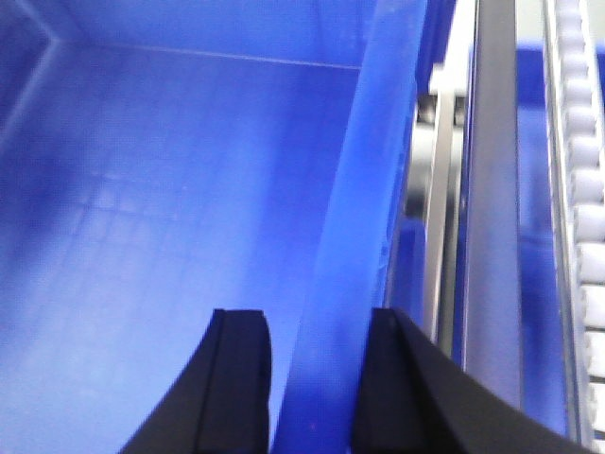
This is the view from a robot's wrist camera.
the surface at (241, 213) z distance from camera - 0.30 m.
depth of the surface at (154, 434) - 0.07 m.
the surface at (247, 423) depth value - 0.08 m.
the surface at (183, 341) camera range - 0.27 m.
farthest of the surface at (434, 403) and the surface at (371, 302) - The surface at (371, 302).
distance camera to the surface at (78, 395) - 0.26 m.
